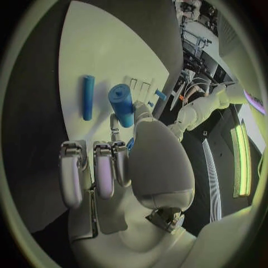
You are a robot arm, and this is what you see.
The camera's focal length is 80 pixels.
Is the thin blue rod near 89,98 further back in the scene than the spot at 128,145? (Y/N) N
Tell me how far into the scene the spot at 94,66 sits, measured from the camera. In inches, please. 3.1in
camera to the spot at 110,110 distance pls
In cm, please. 15.3cm
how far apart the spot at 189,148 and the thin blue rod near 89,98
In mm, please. 2087mm
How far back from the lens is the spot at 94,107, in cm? 11.6cm
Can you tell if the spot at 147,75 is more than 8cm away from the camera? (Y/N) Y
